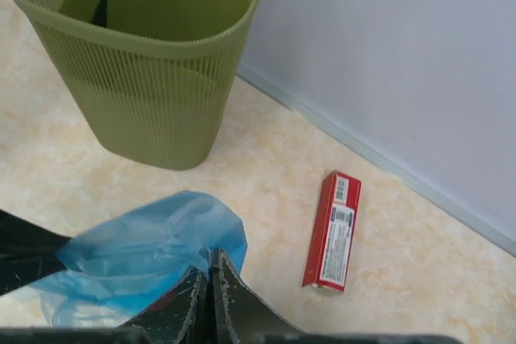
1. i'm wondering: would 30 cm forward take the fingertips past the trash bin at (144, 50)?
yep
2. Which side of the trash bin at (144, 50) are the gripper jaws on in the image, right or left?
right
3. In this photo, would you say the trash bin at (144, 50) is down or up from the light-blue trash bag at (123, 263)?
up
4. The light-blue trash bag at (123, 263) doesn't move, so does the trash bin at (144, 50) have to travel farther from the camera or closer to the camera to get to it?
closer
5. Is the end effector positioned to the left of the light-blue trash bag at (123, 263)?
nope
